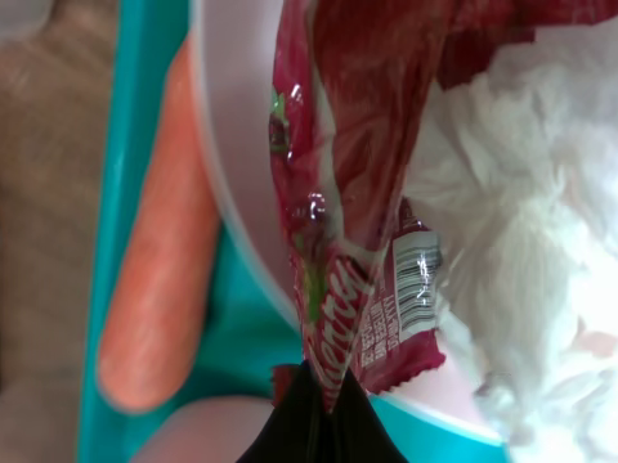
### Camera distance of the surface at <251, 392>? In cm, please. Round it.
17 centimeters.

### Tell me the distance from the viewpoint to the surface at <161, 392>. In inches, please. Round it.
5 inches.

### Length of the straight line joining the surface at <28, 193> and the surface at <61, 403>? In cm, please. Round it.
13 centimeters.

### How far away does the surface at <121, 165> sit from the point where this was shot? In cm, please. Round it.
11 centimeters.

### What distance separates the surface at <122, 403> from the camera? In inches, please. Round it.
6 inches.

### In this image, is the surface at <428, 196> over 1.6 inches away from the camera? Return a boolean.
True

